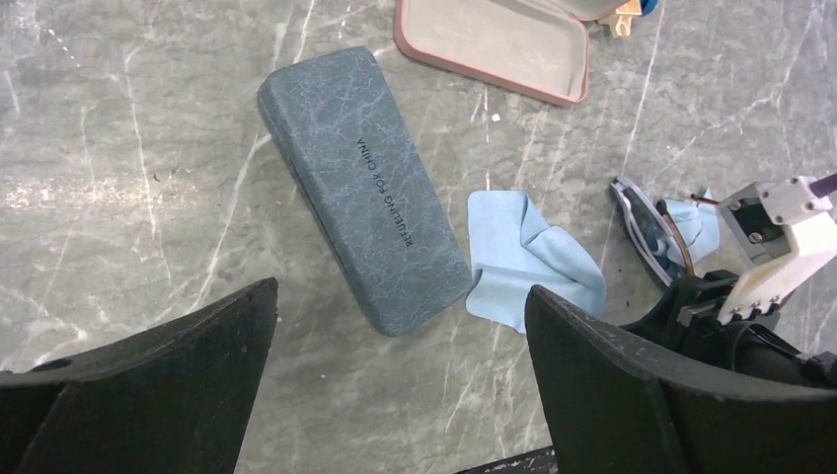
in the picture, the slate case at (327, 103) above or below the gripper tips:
above
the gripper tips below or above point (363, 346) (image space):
above
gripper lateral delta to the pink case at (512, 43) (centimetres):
right: 8
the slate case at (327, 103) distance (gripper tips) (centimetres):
13
